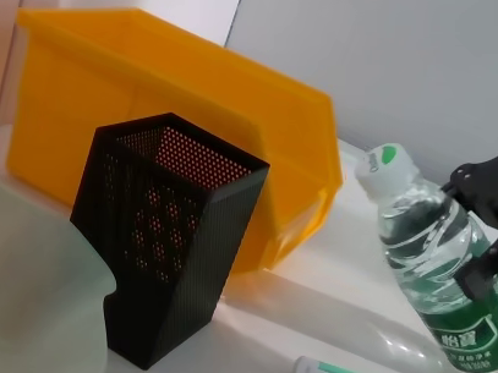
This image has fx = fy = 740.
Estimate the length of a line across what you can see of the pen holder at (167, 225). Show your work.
Actual size ≈ 9.5 cm
Edge pixels: (74, 209), (230, 270)
Size in the image = sqrt((230 - 74)^2 + (270 - 209)^2) = 168 px
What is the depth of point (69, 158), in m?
0.499
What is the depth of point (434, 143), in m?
0.899
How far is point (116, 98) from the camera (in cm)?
47.0
